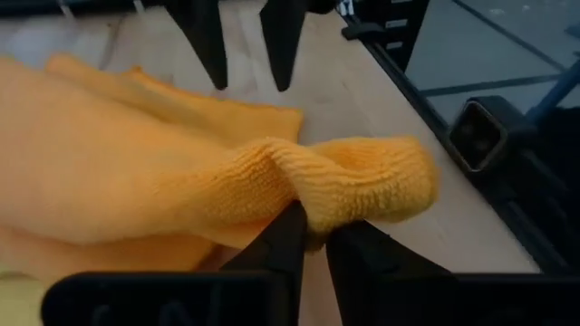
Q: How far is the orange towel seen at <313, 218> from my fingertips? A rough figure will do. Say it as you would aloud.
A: twenty-one millimetres
